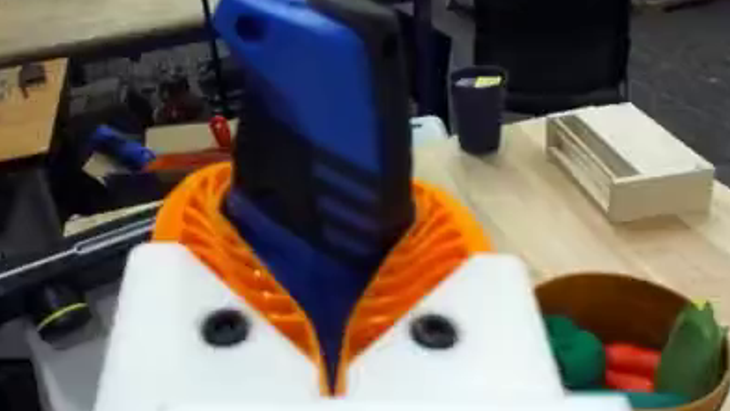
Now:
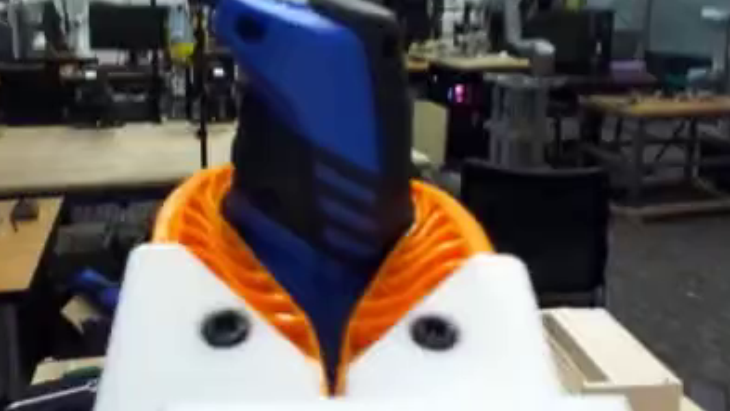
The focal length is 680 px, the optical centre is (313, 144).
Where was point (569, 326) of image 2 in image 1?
[595, 126]
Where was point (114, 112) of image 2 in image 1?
out of view
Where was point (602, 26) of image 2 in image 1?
out of view
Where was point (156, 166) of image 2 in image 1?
[160, 14]
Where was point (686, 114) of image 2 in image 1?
out of view
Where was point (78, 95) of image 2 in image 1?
out of view
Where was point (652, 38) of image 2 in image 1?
out of view
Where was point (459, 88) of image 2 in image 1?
out of view
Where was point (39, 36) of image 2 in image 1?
out of view
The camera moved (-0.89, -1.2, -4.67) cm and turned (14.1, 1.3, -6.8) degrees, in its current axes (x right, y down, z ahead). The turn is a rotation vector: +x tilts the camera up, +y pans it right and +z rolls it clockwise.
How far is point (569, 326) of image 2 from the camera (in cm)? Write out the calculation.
Same point in image 1: (595, 126)
Lens distortion: small
Corrected for the turn = (595, 126) rotated by (-14.1, -1.3, 6.8) degrees = (575, 329)
Disparity in x = 575 - 569 = 6 px, too small to triangulate
Depth ~ 91.2 cm
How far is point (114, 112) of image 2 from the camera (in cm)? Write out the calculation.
Same point in image 1: out of view, so can't triangulate
Depth ~ 294.8 cm
